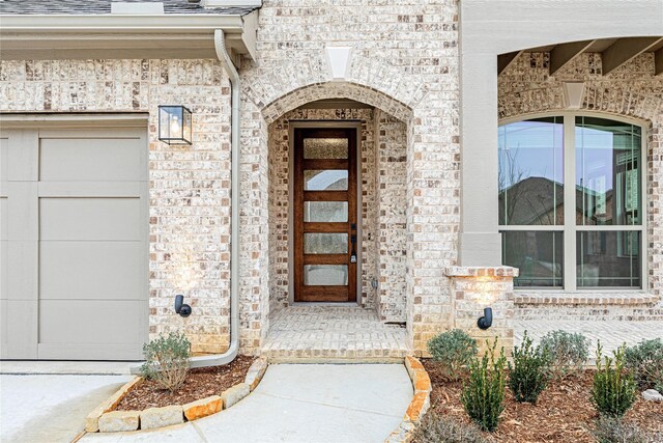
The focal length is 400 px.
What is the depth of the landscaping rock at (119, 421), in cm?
264.3
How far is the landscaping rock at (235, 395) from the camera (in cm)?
297.9
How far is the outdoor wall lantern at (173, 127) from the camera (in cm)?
345.3
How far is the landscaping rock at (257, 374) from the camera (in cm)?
332.9
